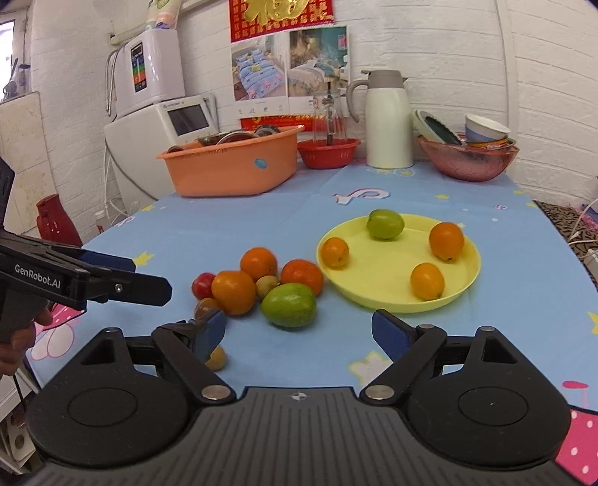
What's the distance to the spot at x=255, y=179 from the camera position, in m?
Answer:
~0.537 meters.
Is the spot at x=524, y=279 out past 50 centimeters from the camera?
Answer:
No.
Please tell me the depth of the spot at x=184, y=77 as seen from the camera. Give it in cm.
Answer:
~87.6 centimeters.
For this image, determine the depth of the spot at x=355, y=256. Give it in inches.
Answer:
~12.4 inches.
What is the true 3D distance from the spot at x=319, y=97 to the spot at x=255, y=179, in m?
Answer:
~0.302 meters.
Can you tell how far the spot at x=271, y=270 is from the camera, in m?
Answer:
~0.281 meters.
